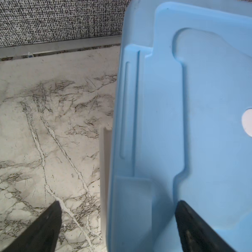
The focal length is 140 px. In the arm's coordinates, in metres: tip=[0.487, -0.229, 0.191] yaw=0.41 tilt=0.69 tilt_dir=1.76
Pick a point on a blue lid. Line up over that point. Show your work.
Blue lid: at (216, 152)
Spot straight below the gripper: (99, 178)
Error right in the image ≈ 0.079 m
Error up in the image ≈ 0.036 m
Image right, in the arm's axes = (cos(yaw), sin(yaw)) = (cos(0.41), sin(0.41)) = (0.917, 0.399)
Image up, in the arm's axes = (-sin(yaw), cos(yaw)) = (-0.399, 0.917)
Move = error right * image right + error up * image up = 0.079 * (0.917, 0.399) + 0.036 * (-0.399, 0.917) = (0.058, 0.065) m
Target = tip + move = (0.487, -0.229) + (0.058, 0.065) = (0.545, -0.164) m
Length of the move = sqrt(0.058^2 + 0.065^2) = 0.087 m
Lined up before the move (within 0.02 m)? 0.087 >= 0.02, so no
